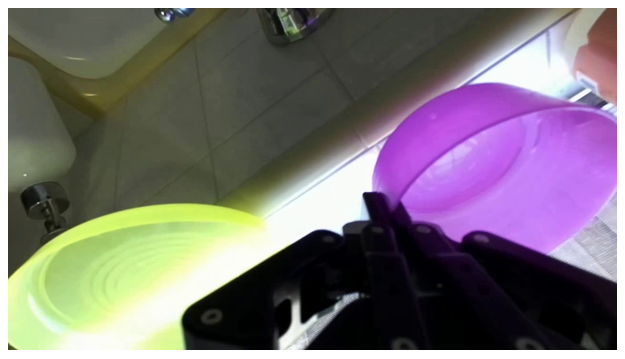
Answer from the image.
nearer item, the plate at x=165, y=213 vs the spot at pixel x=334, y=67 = The plate at x=165, y=213.
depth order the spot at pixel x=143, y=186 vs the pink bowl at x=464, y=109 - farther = The spot at pixel x=143, y=186.
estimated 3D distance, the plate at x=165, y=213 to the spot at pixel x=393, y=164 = 0.121 m.
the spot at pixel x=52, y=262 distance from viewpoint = 0.196 m.
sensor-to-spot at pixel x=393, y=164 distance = 0.154 m.
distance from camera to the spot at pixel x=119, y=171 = 0.327 m.
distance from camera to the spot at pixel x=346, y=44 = 0.239 m.
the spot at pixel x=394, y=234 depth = 0.126 m.
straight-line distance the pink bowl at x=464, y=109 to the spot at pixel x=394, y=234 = 0.059 m.
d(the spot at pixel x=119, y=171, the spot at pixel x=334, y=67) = 0.227 m.
